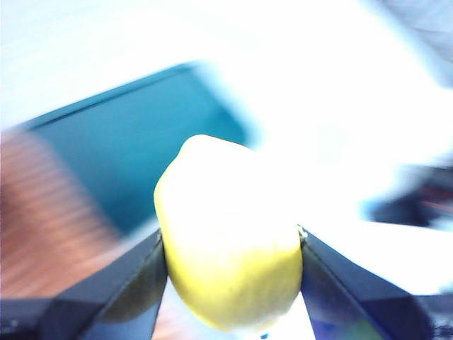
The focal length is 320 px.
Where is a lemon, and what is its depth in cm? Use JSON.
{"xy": [231, 263], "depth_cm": 10.0}
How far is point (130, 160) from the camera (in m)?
0.365
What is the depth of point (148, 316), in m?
0.113
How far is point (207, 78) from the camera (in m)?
0.470
